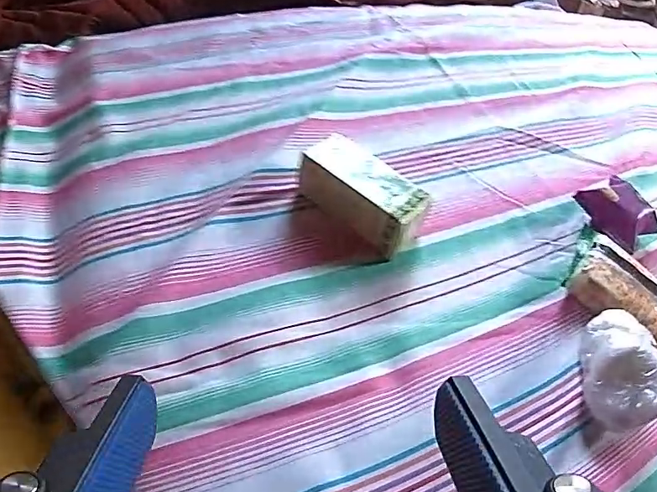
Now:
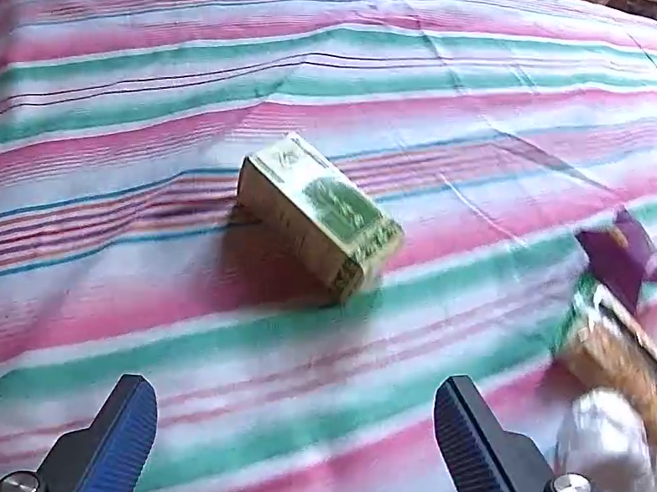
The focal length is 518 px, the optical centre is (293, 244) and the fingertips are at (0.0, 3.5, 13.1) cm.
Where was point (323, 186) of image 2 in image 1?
[366, 169]
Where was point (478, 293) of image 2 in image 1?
[498, 248]
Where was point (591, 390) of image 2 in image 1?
[601, 312]
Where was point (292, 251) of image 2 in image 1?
[347, 222]
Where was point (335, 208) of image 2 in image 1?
[377, 184]
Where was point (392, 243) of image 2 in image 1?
[425, 210]
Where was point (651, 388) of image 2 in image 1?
[655, 309]
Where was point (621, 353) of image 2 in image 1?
[624, 282]
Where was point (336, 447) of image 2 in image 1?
[397, 362]
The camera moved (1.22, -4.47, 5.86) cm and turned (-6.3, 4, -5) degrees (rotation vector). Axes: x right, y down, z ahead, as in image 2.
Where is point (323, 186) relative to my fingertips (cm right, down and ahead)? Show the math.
In image 1: (366, 169)
Lens distortion: small
With the camera's turn undone = (366, 169) rotated by (6.3, -4, 5) degrees = (339, 116)
Parallax in y = 116 − 186 = -70 px
Pixels from centre = 116 − 244 = -128 px
Depth = (focal length × move down − pixels from centre × move ahead) ÷ parallax = (518 × (-4.47) − (-128) × 5.86) ÷ (-70) = (-2315.46 − (-750.08)) ÷ (-70) = -1565.38 ÷ (-70) = 22.4 cm
Right of the camera = (x − centre x) × depth ÷ focal length = (323 − 293) × 22.4 ÷ 518 = 1.3 cm
Down from the camera = (y − centre y) × depth ÷ focal length = (186 − 244) × 22.4 ÷ 518 = -2.5 cm
From the fingertips = (right, down, depth) − fingertips = (1.3, -2.5, 22.4) − (0.0, 3.5, 13.1) = (1.3, -6.0, 9.3) cm
Between the fingers? no
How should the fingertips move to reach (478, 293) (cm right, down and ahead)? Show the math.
In image 1: (498, 248)
Lens distortion: small
With the camera's turn undone = (498, 248) rotated by (6.3, -4, 5) degrees = (459, 207)
Parallax in y = 207 − 293 = -86 px
Pixels from centre = 207 − 244 = -37 px
Depth = (focal length × move down − pixels from centre × move ahead) ÷ parallax = (518 × (-4.47) − (-37) × 5.86) ÷ (-86) = (-2315.46 − (-216.82)) ÷ (-86) = -2098.64 ÷ (-86) = 24.4 cm
Right of the camera ≈ 9.2 cm
Down from the camera ≈ 2.4 cm
From the fingertips = (right, down, depth) − fingertips = (9.2, 2.4, 24.4) − (0.0, 3.5, 13.1) = (9.2, -1.1, 11.3) cm
Between the fingers? no
